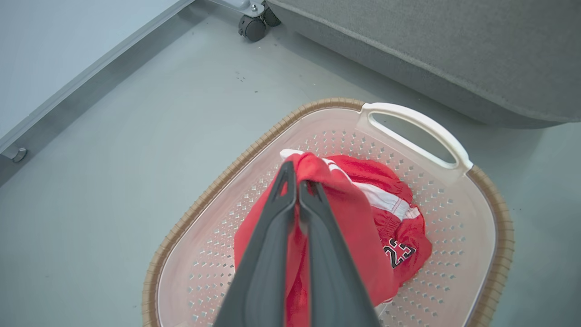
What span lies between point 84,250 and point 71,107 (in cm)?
33.7

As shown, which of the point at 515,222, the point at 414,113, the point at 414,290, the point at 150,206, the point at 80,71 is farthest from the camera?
the point at 80,71

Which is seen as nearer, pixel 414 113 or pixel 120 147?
pixel 414 113

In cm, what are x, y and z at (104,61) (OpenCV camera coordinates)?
(-41.7, -21.2, 47.8)

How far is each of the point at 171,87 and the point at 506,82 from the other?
1.951 feet

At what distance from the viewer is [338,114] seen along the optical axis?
0.257 metres

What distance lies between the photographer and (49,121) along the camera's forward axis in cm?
47.4

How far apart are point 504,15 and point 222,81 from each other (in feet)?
1.532

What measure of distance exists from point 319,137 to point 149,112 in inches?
16.16

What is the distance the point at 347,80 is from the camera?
454 millimetres

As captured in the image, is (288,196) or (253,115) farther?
(253,115)

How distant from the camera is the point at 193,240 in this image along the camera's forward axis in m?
0.224

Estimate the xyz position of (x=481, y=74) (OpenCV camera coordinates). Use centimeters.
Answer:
(22.7, -9.7, 25.4)

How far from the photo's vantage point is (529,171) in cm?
33.6

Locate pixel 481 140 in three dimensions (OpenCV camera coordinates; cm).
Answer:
(32.6, -2.8, 36.9)

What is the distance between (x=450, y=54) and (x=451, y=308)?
273mm

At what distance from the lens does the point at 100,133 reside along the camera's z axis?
483mm

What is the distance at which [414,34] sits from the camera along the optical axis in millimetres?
274

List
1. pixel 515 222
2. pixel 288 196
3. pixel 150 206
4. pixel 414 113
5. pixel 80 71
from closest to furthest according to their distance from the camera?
1. pixel 288 196
2. pixel 414 113
3. pixel 515 222
4. pixel 150 206
5. pixel 80 71

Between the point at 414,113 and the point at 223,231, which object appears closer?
the point at 414,113

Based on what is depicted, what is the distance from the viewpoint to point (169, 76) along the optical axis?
0.528 m

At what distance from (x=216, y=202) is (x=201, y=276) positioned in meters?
0.084

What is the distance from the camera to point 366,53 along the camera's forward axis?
359 mm
